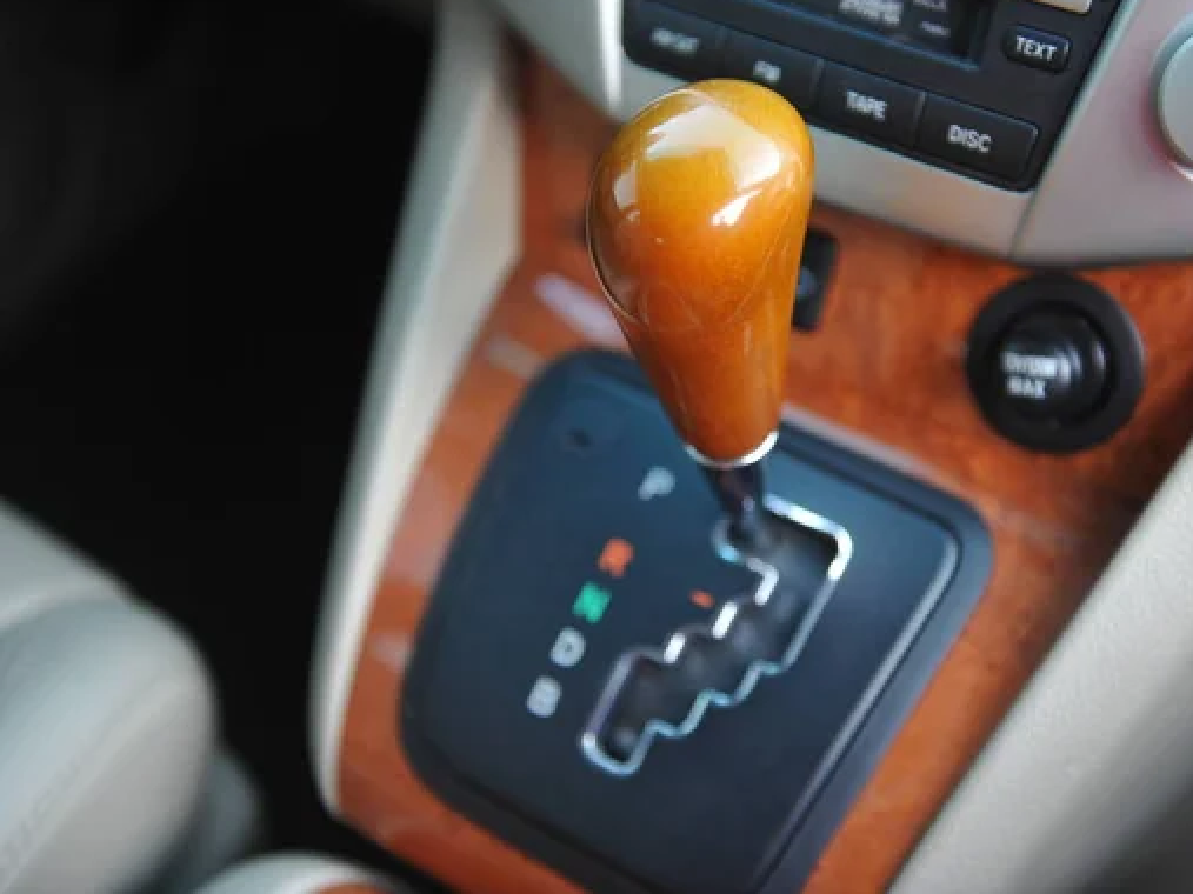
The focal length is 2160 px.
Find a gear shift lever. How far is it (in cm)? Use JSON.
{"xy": [707, 269], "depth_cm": 45.5}
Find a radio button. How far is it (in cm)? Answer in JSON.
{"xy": [977, 137], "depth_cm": 58.2}
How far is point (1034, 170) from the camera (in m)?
0.582
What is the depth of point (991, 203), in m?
0.589
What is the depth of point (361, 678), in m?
0.702
